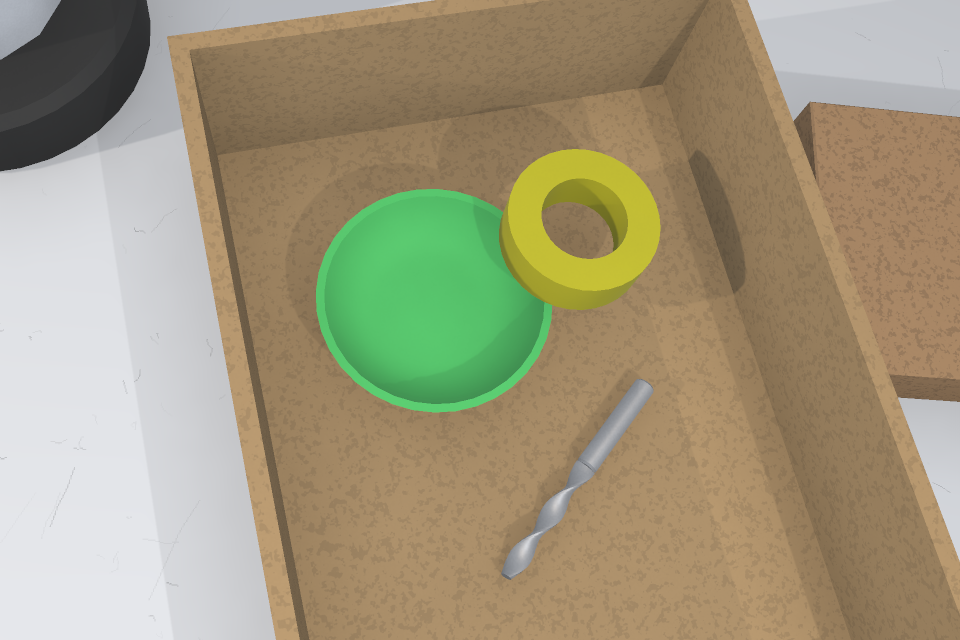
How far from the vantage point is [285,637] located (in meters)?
0.27

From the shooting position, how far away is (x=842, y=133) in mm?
392

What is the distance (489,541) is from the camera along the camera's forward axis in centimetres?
35.3

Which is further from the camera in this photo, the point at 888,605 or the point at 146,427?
the point at 146,427

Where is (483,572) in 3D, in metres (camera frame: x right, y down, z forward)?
(0.001, 0.089, 0.349)

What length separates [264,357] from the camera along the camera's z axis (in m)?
0.36

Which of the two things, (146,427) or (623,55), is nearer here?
(146,427)

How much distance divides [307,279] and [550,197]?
97 mm

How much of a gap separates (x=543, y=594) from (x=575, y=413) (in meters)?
0.07

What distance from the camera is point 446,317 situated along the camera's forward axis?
1.225 ft

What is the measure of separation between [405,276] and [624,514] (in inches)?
4.74

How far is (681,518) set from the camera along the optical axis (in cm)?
36.4

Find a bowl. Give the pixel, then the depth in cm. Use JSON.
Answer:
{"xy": [428, 303], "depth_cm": 37.4}

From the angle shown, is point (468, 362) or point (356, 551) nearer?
point (356, 551)

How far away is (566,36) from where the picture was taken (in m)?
0.37

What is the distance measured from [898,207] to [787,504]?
12.3 centimetres

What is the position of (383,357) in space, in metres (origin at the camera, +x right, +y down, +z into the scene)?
(-0.036, 0.014, 0.365)

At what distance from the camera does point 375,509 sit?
35.2 cm
